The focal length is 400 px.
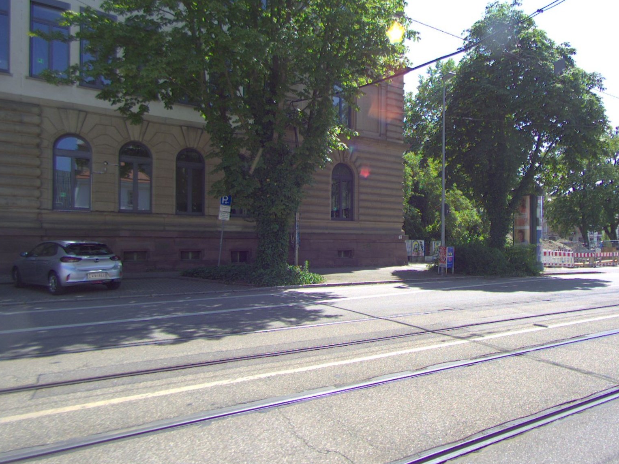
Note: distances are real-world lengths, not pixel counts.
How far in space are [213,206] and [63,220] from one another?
578cm

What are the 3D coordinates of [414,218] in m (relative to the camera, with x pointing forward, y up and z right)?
(27.78, 0.92, 7.47)

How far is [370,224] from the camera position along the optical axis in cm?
2261

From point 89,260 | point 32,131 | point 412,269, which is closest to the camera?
point 89,260

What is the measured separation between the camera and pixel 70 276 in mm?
11252

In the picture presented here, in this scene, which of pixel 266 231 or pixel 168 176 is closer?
pixel 266 231

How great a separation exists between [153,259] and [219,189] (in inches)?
238

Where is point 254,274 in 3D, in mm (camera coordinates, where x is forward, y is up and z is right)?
(13598, -1378, -1827)

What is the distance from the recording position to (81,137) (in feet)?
55.5

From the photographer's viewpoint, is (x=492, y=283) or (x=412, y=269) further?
(x=412, y=269)

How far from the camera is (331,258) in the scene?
837 inches

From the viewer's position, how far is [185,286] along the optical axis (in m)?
13.5

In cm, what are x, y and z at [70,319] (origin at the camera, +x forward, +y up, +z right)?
(842, -168, -476)

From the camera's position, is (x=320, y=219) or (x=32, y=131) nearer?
(x=32, y=131)

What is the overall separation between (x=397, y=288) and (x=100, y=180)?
12662mm

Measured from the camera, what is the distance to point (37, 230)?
15.9 m

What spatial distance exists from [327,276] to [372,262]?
6.72 m

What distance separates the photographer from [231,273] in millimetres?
14241

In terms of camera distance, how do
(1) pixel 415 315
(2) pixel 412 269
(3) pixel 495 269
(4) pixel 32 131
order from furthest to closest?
(2) pixel 412 269 > (3) pixel 495 269 > (4) pixel 32 131 > (1) pixel 415 315

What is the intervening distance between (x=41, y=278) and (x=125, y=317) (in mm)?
4812

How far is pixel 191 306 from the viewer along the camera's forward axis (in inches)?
384

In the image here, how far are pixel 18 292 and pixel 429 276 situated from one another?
14.2 m

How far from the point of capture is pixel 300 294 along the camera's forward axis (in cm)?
1172
